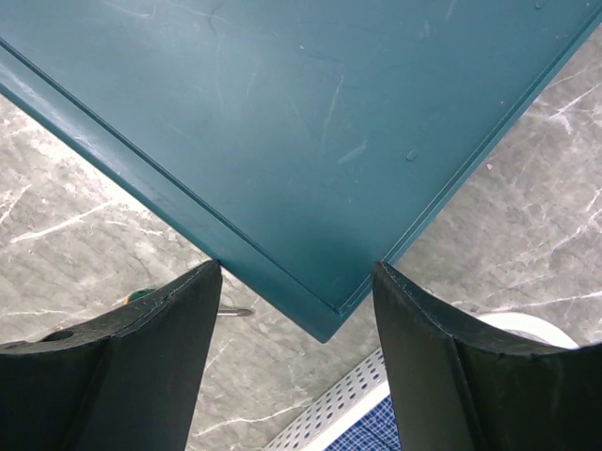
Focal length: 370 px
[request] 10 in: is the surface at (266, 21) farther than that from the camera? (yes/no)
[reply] No
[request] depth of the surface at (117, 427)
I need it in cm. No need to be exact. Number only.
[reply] 7
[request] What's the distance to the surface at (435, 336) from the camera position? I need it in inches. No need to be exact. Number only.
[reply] 3
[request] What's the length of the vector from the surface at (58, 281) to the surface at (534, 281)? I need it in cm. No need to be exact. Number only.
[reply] 42
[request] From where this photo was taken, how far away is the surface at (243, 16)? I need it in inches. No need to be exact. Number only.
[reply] 6
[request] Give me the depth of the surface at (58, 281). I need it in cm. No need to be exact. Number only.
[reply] 30
